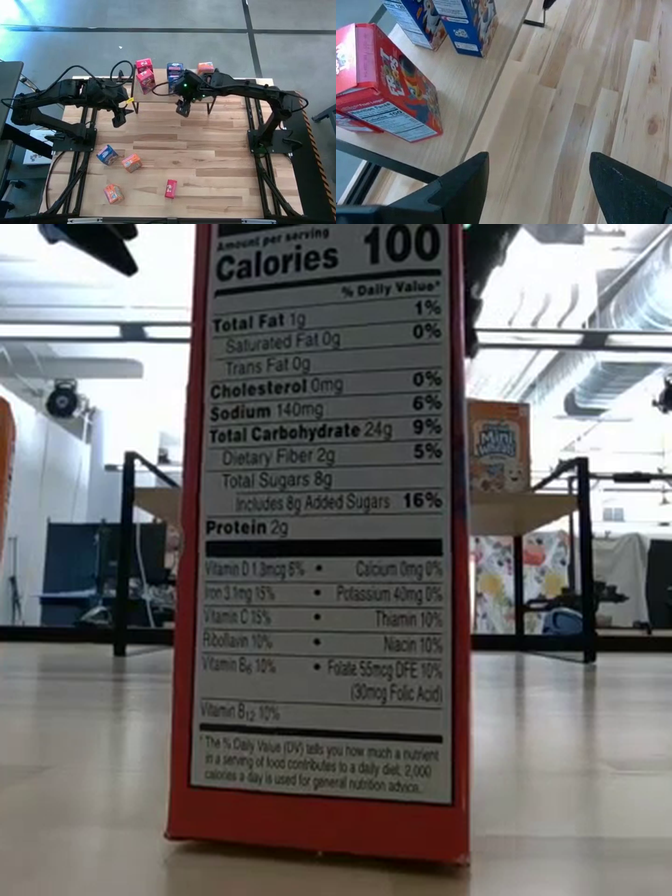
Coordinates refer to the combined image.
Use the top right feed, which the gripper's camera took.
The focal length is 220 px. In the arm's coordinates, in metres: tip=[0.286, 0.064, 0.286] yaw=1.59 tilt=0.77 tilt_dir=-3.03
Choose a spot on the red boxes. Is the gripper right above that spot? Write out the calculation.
Red boxes: pixel (378, 81)
Where the gripper would land: (544, 205)
Offset right in the picture ≈ -0.129 m
Offset up in the picture ≈ 0.074 m
Picture right, in the arm's axes = (cos(yaw), sin(yaw)) = (cos(1.59), sin(1.59)) = (-0.019, 1.000)
Picture up, in the arm's axes = (-sin(yaw), cos(yaw)) = (-1.000, -0.019)
Move = offset right × picture right + offset up × picture up = -0.129 × (-0.019, 1.000) + 0.074 × (-1.000, -0.019) = (-0.072, -0.130) m
New position = tip + move = (0.286, 0.064) + (-0.072, -0.130) = (0.214, -0.066) m
Length of the move = √((-0.072)² + (-0.130)²) = 0.149 m
Lined up (within 0.02 m)? 0.149 ≥ 0.02, so no
